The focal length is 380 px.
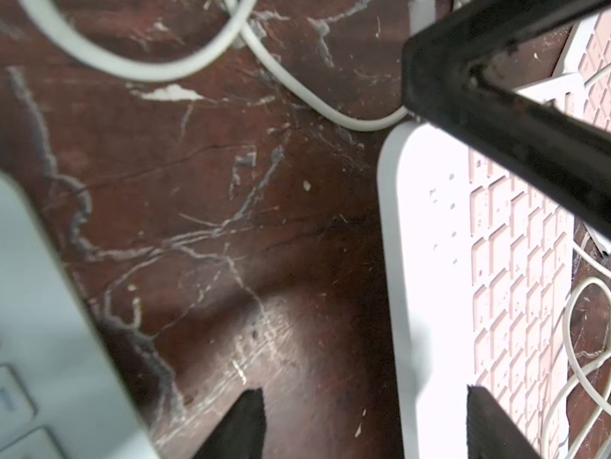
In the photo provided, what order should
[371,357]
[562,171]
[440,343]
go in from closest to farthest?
1. [562,171]
2. [440,343]
3. [371,357]

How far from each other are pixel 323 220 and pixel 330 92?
0.138ft

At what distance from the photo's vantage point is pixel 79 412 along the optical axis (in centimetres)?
10.3

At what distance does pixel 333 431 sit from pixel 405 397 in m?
0.05

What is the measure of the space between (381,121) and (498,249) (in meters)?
0.06

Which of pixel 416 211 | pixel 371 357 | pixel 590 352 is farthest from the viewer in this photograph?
pixel 590 352

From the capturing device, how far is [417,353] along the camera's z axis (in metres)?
0.10

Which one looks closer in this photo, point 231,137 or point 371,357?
point 231,137

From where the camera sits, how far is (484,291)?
5.19 inches

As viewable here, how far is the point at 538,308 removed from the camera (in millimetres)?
173

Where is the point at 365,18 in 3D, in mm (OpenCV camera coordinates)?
(22, -73, 130)

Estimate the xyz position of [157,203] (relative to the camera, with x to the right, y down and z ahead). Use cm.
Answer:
(-3.9, -0.7, 10.8)

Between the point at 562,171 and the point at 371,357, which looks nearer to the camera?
the point at 562,171

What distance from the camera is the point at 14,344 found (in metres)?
0.10

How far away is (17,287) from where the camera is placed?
3.66 inches

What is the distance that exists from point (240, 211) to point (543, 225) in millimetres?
134

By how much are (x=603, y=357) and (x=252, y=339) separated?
279mm

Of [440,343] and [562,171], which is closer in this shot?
[562,171]

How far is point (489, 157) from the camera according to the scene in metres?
0.07

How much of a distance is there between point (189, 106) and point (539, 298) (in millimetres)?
172

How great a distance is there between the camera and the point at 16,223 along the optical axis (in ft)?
0.30

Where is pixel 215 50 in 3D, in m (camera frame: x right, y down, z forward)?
(-0.025, -0.048, 0.107)

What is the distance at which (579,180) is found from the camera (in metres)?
0.06
